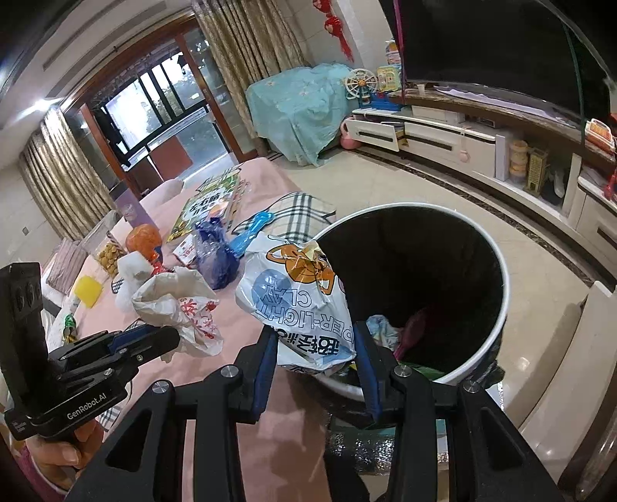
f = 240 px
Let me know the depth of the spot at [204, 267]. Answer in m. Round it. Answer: 0.27 m
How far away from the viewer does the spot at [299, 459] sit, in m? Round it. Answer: 0.15 m
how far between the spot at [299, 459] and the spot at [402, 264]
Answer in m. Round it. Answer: 0.24 m
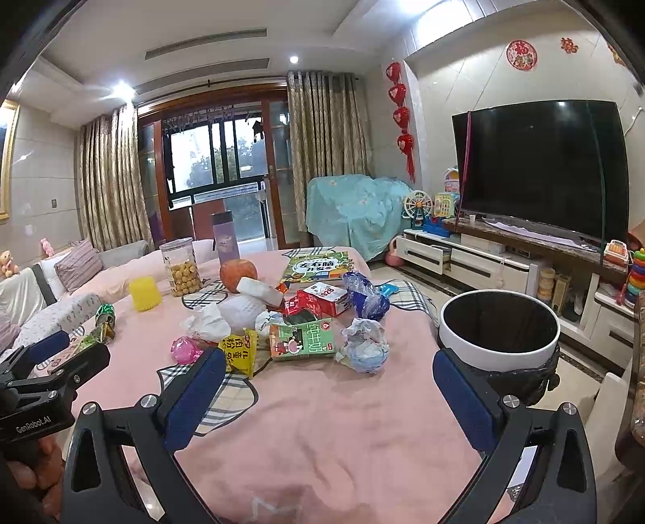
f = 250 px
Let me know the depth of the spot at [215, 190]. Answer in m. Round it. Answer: 3.70 m
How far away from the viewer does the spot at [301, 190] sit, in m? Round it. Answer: 2.63 m
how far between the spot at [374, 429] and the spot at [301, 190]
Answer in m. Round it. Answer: 2.68 m
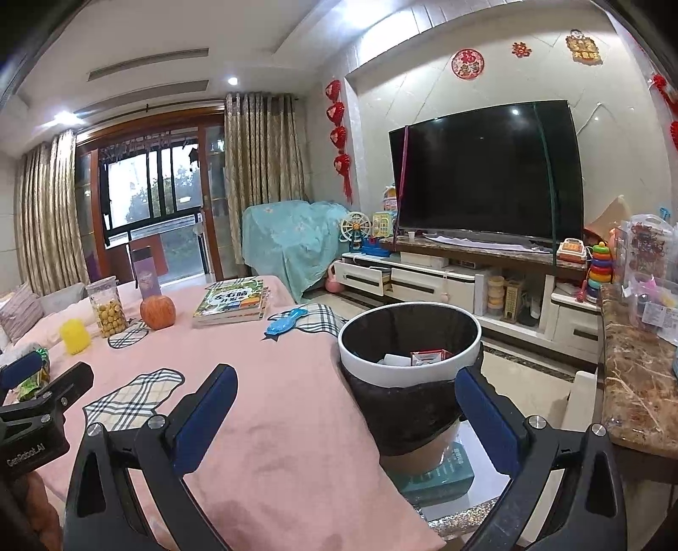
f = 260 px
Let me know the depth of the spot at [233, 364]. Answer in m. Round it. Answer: 0.36 m
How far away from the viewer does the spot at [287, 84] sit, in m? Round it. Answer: 2.19 m
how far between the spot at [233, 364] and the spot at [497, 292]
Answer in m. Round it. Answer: 1.21 m
